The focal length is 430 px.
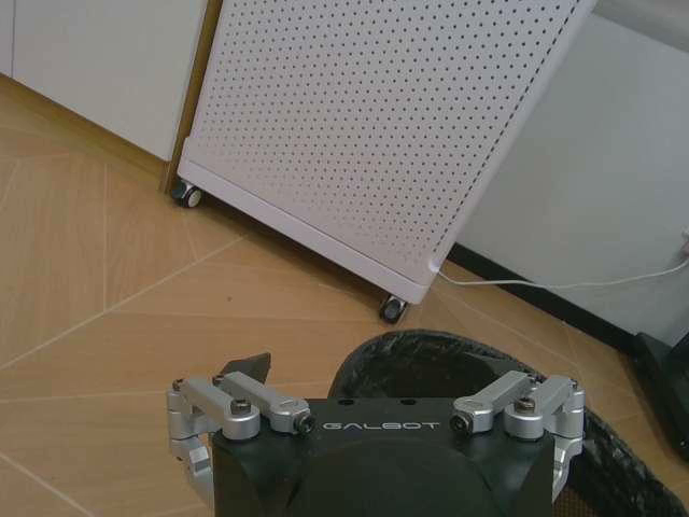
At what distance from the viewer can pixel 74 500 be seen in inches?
14.36

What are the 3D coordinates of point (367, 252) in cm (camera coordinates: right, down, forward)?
(3.7, -2.3, 79.1)

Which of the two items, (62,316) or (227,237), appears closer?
(62,316)

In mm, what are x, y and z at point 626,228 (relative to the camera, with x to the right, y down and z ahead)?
(721, -94, 1093)

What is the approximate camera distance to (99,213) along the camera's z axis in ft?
2.436

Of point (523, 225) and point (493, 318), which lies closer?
point (493, 318)

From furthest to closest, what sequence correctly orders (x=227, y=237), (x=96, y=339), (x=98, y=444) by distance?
1. (x=227, y=237)
2. (x=96, y=339)
3. (x=98, y=444)

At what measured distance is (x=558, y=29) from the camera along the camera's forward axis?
1.947 ft

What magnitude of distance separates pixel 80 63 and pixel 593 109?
1149 millimetres

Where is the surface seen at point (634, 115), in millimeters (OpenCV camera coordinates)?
(685, -357, 1008)

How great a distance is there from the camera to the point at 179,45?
76.1 centimetres

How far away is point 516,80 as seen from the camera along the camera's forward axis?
0.627m

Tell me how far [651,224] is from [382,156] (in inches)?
31.43

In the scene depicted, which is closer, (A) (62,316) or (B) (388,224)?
(A) (62,316)

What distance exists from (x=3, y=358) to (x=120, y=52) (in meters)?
0.619

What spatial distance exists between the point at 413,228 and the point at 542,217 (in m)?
0.574

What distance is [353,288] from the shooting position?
88.6 centimetres

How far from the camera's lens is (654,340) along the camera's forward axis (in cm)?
110.9

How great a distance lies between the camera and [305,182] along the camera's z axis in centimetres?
78.4

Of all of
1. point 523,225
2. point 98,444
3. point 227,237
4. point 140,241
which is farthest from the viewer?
point 523,225

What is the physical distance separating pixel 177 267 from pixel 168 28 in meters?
0.435

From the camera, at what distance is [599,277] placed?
1.154m

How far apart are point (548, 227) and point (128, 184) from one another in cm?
103.8
